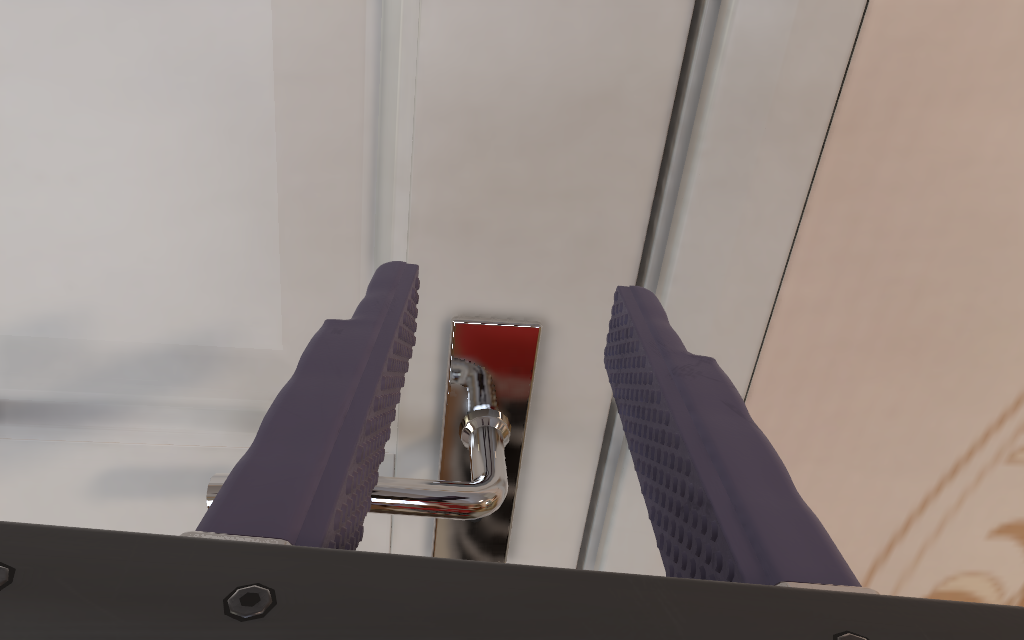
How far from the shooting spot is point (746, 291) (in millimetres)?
325

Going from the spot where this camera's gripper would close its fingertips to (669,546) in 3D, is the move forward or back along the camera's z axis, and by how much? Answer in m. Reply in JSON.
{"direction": "back", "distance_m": 0.078}

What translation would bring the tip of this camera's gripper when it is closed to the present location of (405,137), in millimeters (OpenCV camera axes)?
(-44, -72, 90)

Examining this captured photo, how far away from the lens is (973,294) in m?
0.336

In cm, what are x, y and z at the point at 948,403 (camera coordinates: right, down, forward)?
(21.6, 4.1, 36.5)

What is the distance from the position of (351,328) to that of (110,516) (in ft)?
0.959

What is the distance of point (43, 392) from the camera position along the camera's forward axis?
0.350 meters

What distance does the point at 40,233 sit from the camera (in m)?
0.306

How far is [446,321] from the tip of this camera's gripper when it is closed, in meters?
0.133

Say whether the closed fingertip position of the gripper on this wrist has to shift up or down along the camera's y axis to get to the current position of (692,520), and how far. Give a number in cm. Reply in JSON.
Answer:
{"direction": "down", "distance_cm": 3.4}

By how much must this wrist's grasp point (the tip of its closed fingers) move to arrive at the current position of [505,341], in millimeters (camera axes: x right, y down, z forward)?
(-4, 12, 131)

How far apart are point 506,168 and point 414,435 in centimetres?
14.2

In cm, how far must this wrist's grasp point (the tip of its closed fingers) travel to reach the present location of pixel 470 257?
12.0

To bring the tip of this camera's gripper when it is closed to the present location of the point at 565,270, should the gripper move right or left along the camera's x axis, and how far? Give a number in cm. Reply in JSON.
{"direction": "right", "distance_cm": 2.3}

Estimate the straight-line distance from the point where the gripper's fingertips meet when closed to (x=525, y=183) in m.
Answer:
0.116

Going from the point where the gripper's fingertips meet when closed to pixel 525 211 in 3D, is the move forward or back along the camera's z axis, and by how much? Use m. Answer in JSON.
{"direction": "forward", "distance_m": 0.108}

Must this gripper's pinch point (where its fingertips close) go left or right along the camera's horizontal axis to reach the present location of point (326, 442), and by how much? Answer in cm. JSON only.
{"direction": "left", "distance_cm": 2.9}

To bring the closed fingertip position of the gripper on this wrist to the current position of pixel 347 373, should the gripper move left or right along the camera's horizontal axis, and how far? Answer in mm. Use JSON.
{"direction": "left", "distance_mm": 31}

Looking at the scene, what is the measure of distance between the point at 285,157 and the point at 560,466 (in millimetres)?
202

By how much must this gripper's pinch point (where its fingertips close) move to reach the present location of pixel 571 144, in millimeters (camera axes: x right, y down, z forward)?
(24, -71, 96)
